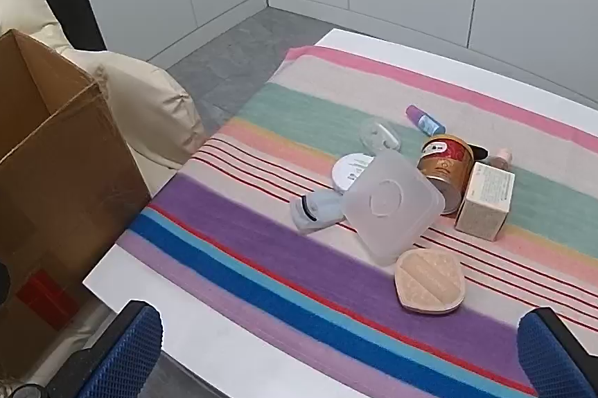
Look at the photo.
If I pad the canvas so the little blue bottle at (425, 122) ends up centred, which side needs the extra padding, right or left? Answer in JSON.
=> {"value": "right"}
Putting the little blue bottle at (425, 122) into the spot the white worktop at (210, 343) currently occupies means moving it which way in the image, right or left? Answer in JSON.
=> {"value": "left"}
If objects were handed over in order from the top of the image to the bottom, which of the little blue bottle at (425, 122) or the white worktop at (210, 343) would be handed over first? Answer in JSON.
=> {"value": "the little blue bottle"}
